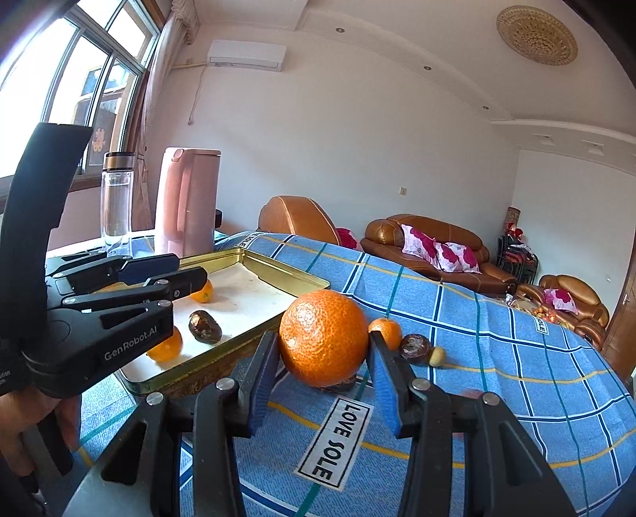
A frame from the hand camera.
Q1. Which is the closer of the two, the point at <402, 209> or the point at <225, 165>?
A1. point at <225, 165>

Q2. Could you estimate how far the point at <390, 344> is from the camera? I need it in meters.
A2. 0.28

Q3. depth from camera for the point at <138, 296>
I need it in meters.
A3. 0.10

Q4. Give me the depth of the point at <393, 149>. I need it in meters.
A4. 2.54

